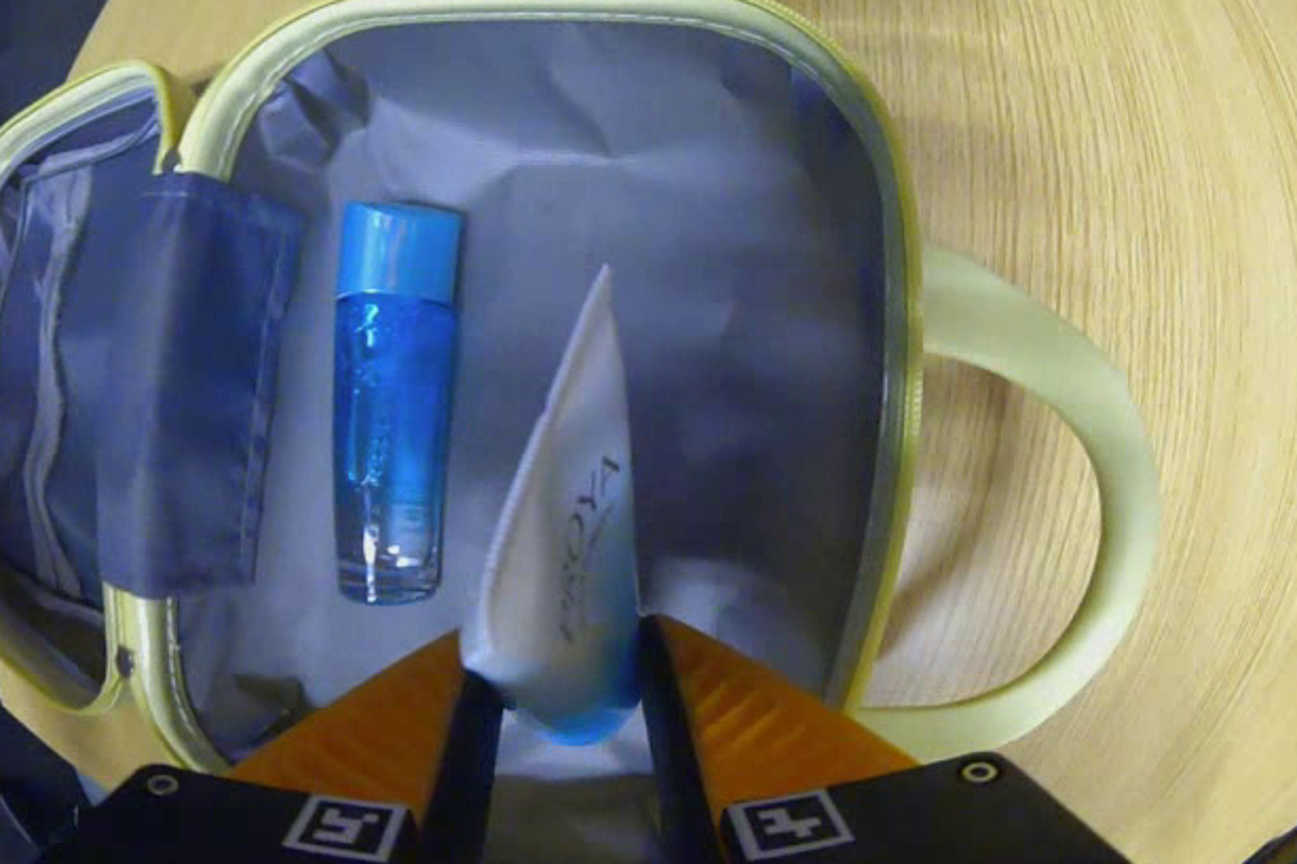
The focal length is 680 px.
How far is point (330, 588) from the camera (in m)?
0.219
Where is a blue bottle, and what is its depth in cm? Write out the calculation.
Pixel: (396, 258)
Opposite edges: (335, 401), (449, 407)
Size in pixels = √((449 − 335)² + (407 − 401)²) = 114 px
Actual size ≈ 3.6 cm
Depth = focal length × actual size ÷ size in pixels = 680 × 3.6 ÷ 114 = 21.5 cm
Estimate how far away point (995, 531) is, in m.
0.175
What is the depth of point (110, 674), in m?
0.176
